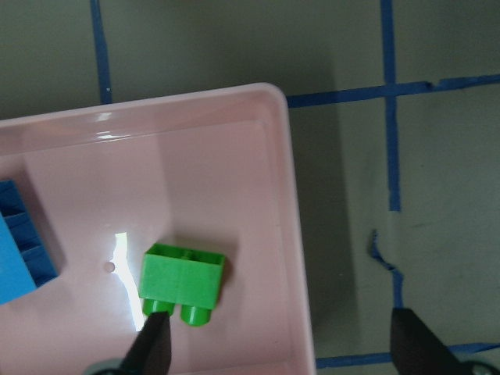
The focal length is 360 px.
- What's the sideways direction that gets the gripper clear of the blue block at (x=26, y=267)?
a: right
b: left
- a
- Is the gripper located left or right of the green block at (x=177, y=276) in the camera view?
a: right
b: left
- a
